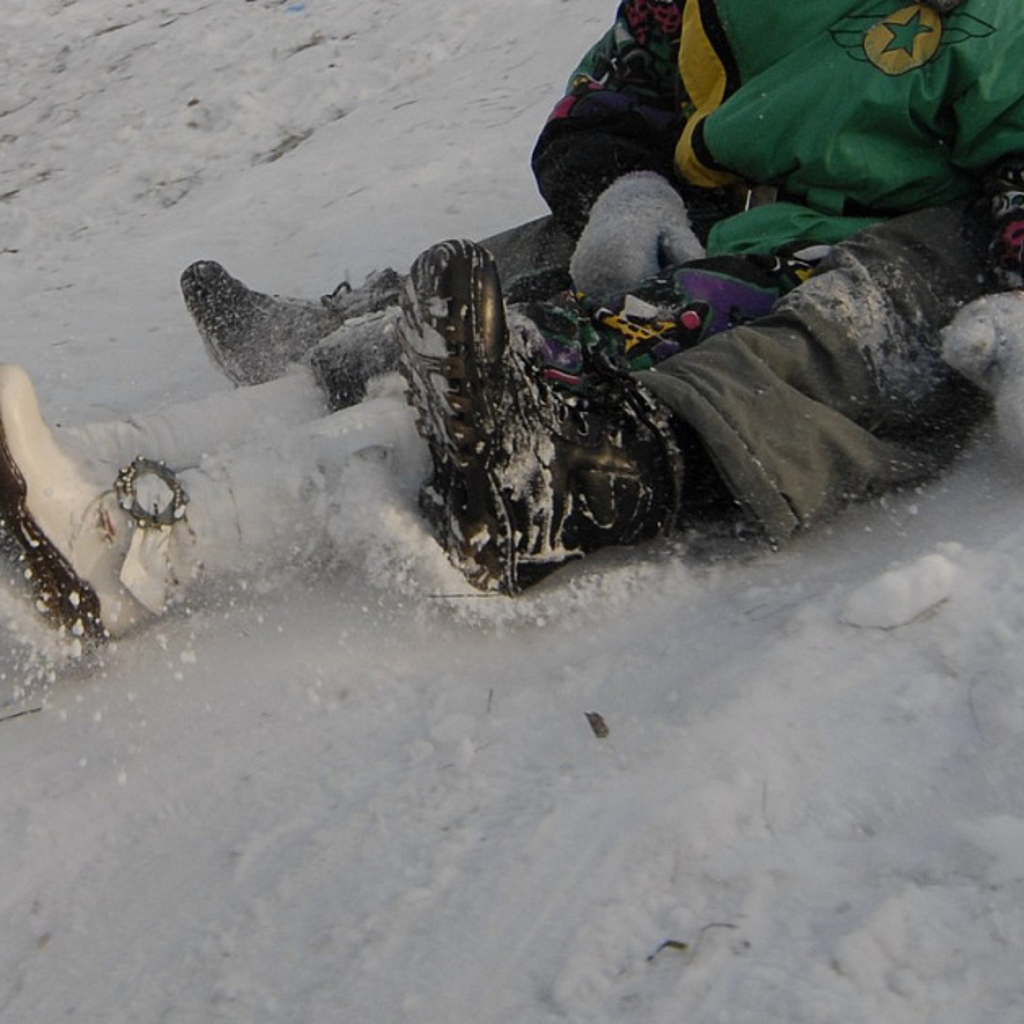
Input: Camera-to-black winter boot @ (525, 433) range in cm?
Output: About 150 centimeters.
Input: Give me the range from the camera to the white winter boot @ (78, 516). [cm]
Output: About 147 centimeters.
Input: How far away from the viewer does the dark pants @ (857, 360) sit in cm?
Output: About 163 centimeters.
